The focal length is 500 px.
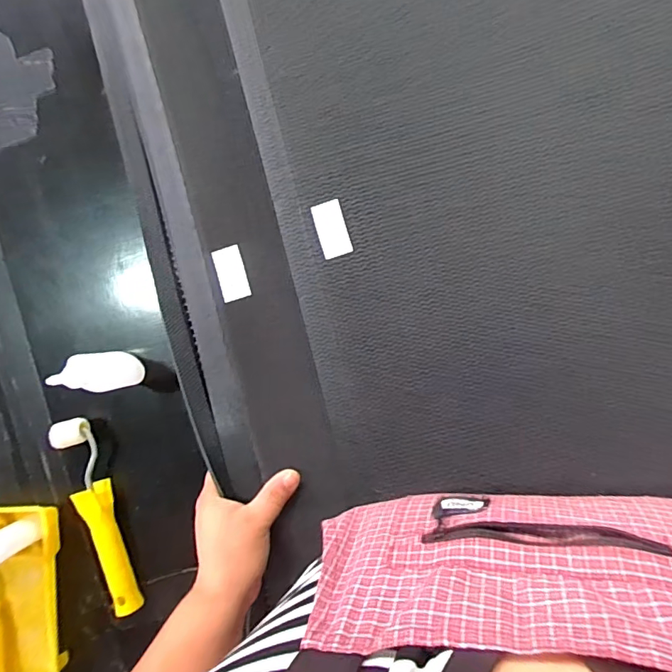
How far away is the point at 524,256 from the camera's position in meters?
0.444

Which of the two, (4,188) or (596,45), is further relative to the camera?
(4,188)

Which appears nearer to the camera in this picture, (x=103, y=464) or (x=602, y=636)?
(x=602, y=636)

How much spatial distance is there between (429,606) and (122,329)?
41.0 cm

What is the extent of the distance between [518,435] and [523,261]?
0.513 ft

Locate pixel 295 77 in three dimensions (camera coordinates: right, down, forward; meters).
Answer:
(-0.037, -0.241, 0.464)

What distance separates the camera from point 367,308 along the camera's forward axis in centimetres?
45.9

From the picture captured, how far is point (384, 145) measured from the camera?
454 millimetres

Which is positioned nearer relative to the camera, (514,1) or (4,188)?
(514,1)

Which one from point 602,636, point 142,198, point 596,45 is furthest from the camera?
point 142,198

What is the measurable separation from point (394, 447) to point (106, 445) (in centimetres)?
30.5

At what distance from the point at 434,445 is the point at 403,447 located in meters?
0.028

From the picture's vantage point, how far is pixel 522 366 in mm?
446

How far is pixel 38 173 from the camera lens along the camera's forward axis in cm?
51.9

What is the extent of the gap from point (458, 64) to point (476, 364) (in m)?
0.272

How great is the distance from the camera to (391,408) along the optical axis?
0.459m

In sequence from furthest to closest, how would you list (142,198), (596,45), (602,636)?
(142,198) > (596,45) > (602,636)

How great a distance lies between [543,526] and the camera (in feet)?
0.998

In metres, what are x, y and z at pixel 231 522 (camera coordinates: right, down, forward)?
(-0.092, 0.164, 0.438)

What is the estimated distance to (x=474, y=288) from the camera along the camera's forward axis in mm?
448

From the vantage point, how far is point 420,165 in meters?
0.451

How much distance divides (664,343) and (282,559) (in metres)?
0.388

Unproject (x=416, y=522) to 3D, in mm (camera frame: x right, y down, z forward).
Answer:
(55, 127, 340)
